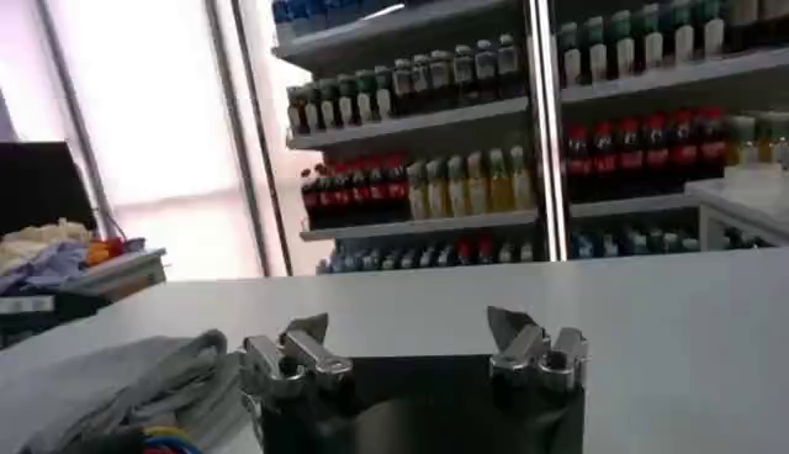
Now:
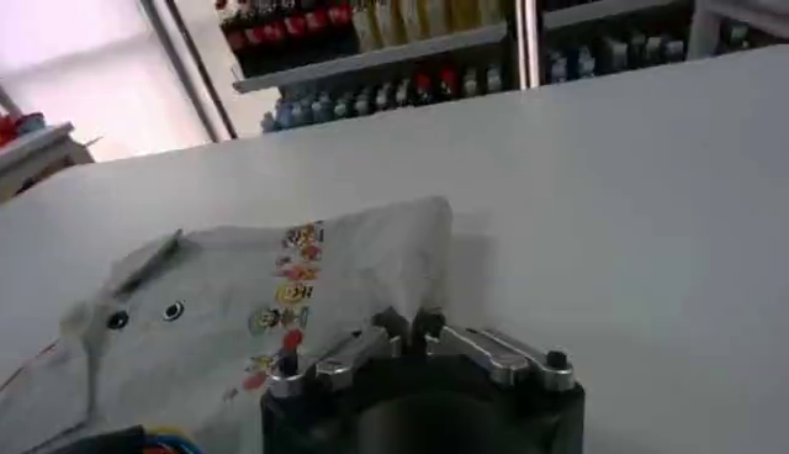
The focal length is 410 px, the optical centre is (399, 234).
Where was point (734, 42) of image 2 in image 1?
[744, 243]
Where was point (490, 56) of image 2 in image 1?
[523, 234]
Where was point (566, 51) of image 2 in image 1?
[591, 236]
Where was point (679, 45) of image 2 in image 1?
[693, 240]
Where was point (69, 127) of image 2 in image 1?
[162, 252]
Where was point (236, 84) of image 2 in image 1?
[301, 234]
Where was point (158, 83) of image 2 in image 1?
[234, 225]
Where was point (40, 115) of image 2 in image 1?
[143, 240]
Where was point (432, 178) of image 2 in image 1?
[467, 319]
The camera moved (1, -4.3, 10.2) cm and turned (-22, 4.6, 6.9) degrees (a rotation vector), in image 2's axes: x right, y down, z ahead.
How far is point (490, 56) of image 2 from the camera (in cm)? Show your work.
Same point in image 1: (523, 234)
Lens distortion: small
Without the rotation = (523, 234) rotated by (22, -4.6, -6.9) degrees = (485, 56)
Shift in x = 485 − 490 = -5 px, too small to triangulate
Depth by eye ≈ 133.5 cm
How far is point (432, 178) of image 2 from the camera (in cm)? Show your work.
Same point in image 1: (467, 319)
Lens distortion: small
Without the rotation = (467, 319) rotated by (22, -4.6, -6.9) degrees = (433, 153)
Shift in y = 153 − 178 = -25 px
Pixels from centre = 153 − 234 = -81 px
Depth = (focal length × move down − pixels from centre × move ahead) / shift = (410 × (-4.3) − (-81) × 10.2) / (-25) = (-1763 − (-826.2)) / (-25) = -936.8 / (-25) = 37.5 cm
